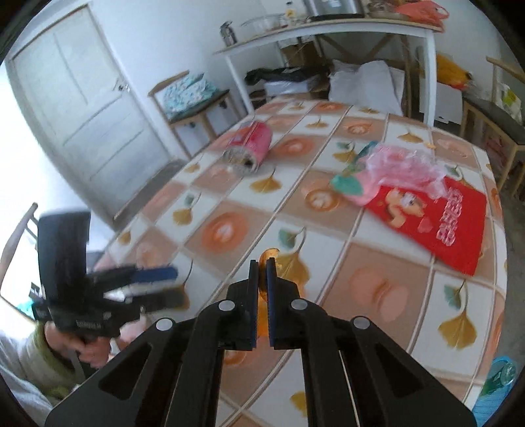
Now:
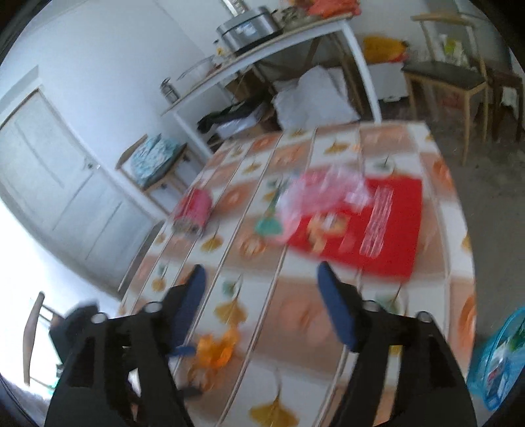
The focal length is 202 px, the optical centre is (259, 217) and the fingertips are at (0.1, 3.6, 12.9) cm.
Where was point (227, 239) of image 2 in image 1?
[287, 185]
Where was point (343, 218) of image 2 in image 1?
[420, 202]
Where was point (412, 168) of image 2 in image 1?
[477, 185]
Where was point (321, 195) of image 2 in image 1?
[404, 173]
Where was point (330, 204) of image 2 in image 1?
[409, 185]
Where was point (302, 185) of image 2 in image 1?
[383, 157]
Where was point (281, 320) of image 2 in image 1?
[352, 287]
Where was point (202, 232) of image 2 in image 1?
[257, 169]
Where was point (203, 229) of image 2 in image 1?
[258, 167]
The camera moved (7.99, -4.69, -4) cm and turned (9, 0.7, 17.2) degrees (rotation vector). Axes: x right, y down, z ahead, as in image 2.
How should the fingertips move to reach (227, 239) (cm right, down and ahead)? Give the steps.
Same point in image 1: (287, 185)
Lens distortion: small
With the camera's turn undone = (287, 185) rotated by (-9, -0.7, -17.2) degrees = (278, 210)
Shift in x = 278 − 227 = 51 px
Pixels from centre = 278 − 259 = 19 px
Depth = (focal length × move right − pixels from centre × move ahead) ÷ shift = (202 × 7.99 − 19 × (-4)) ÷ 51 = (1613.98 − (-76)) ÷ 51 = 1689.98 ÷ 51 = 33.1 cm
Right of the camera ≈ -5.4 cm
Down from the camera ≈ 3.7 cm
Offset = (right, down, depth) − fingertips = (-5.4, 3.7, 33.1) − (0.1, 3.6, 12.9) = (-5.5, 0.1, 20.2) cm
Between the fingers? no
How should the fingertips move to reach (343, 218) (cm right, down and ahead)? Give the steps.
Same point in image 1: (420, 202)
Lens distortion: too large to triangulate
Depth by eye ≈ 23.4 cm
Right of the camera ≈ 10.3 cm
Down from the camera ≈ 0.1 cm
Offset = (right, down, depth) − fingertips = (10.3, 0.1, 23.4) − (0.1, 3.6, 12.9) = (10.2, -3.5, 10.5) cm
Between the fingers? no
